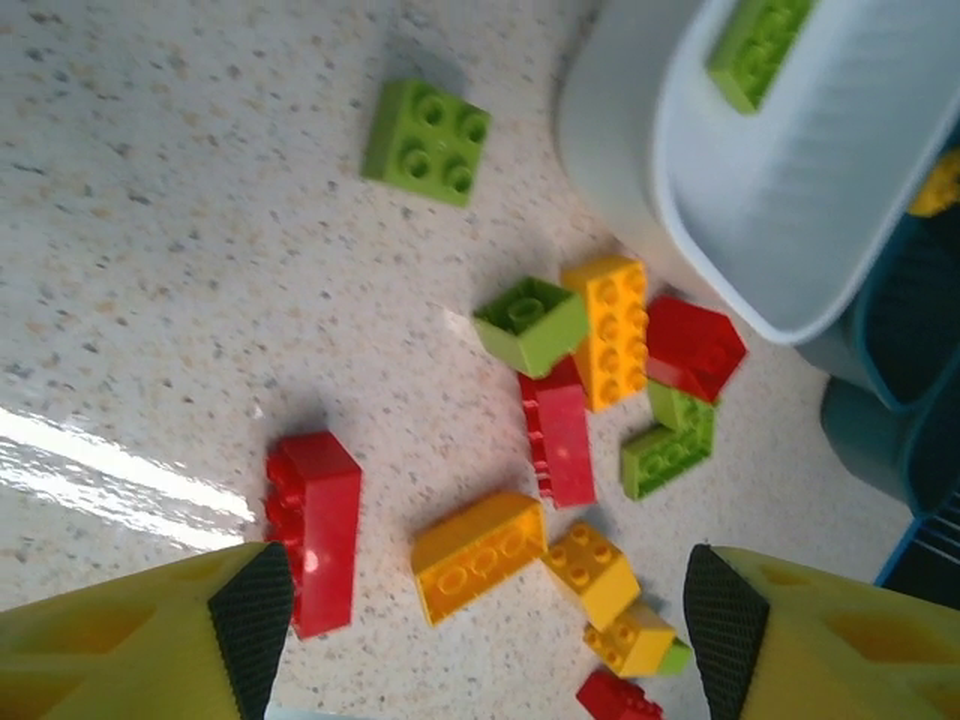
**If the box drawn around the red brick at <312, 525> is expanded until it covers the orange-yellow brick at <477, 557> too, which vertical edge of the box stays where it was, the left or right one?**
left

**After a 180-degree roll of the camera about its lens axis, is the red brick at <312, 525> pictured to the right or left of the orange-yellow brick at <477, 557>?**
right

